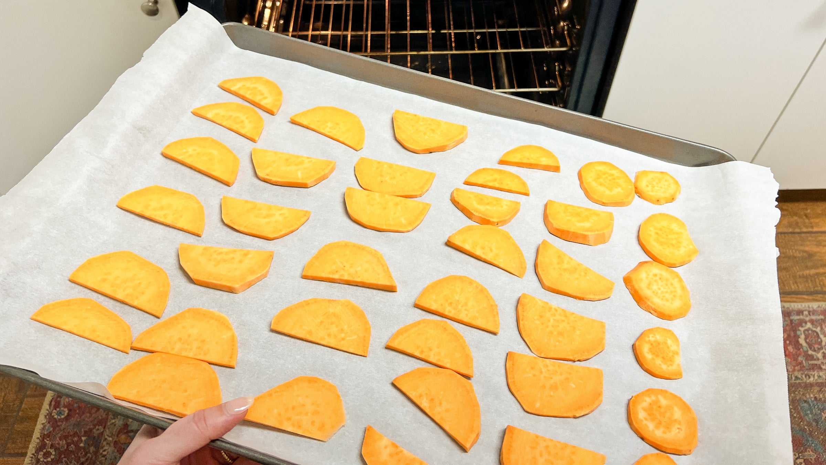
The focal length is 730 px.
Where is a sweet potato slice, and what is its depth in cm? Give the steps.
Position in the image: (167, 384)
Opposite edges: (109, 380), (220, 387)
Size in pixels = sqrt((220 - 109)^2 + (387 - 380)^2) = 111 px
True size: about 6.3 cm
Depth = focal length * true size / size in pixels = 730 * 6.3 / 111 = 41.4 cm
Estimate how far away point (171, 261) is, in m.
0.466
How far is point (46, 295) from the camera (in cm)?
43.0
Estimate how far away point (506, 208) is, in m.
0.502
